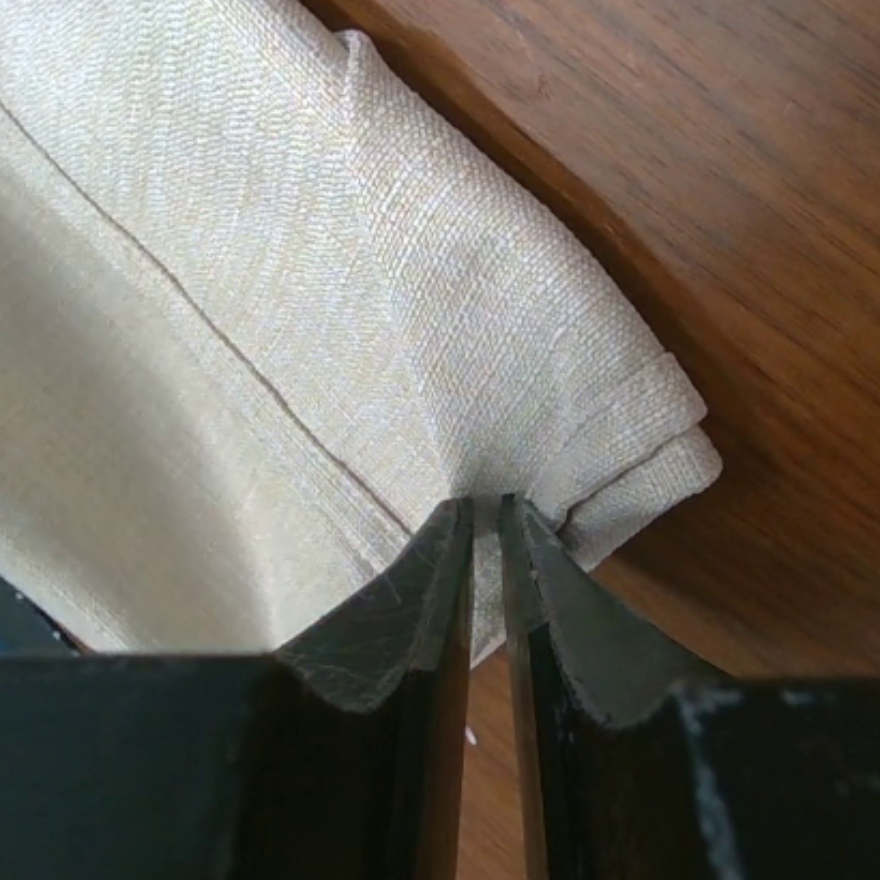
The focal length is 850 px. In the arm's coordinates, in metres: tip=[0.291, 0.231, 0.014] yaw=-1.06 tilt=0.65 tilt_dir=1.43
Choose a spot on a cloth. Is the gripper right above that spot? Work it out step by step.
Cloth: at (166, 305)
Spot straight below the gripper: (487, 516)
Error right in the picture ≈ -0.078 m
Error up in the picture ≈ 0.024 m
Picture right, in the arm's axes = (cos(yaw), sin(yaw)) = (cos(-1.06), sin(-1.06)) = (0.489, -0.872)
Picture up, in the arm's axes = (-sin(yaw), cos(yaw)) = (0.872, 0.489)
Move = error right × picture right + error up × picture up = -0.078 × (0.489, -0.872) + 0.024 × (0.872, 0.489) = (-0.017, 0.080) m
Goal = tip + move = (0.291, 0.231) + (-0.017, 0.080) = (0.274, 0.311) m
Distance to move = √((-0.017)² + 0.080²) = 0.082 m
Lined up (within 0.02 m)? 0.082 ≥ 0.02, so no
